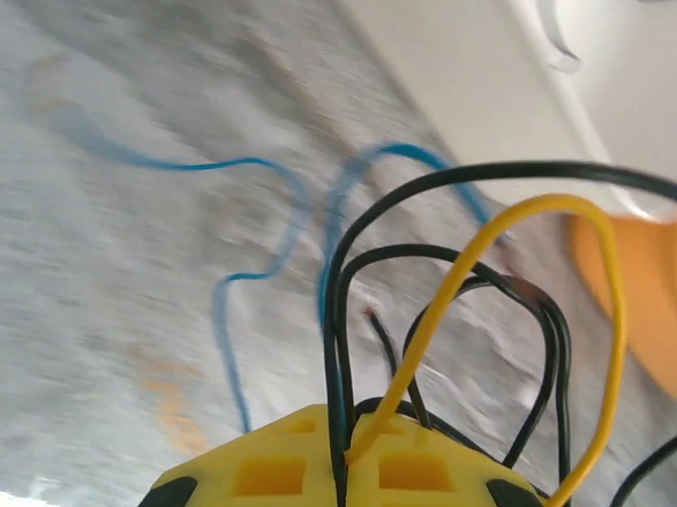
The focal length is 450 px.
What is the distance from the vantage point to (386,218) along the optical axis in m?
0.204

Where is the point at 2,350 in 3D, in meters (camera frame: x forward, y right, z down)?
(0.130, -0.099, 0.029)

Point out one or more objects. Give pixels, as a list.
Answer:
- blue cable (222, 307)

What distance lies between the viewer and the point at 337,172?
18.8 cm

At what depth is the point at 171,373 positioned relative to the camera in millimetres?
157

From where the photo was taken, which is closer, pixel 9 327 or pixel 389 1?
pixel 9 327

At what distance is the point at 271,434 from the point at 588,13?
0.302m

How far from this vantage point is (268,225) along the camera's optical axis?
0.569 ft

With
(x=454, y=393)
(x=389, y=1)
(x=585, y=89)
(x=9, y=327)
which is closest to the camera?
(x=9, y=327)

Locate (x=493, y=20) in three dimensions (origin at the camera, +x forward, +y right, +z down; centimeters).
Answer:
(13.3, 4.5, -6.8)

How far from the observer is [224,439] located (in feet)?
0.555

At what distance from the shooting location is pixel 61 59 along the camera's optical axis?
13.3cm

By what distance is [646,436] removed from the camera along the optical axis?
0.366 meters

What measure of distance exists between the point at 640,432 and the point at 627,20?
306mm

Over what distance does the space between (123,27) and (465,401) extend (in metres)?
0.227

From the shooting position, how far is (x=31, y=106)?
0.130 meters

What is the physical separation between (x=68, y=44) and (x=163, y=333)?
95 mm

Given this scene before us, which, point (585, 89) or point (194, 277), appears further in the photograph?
point (585, 89)
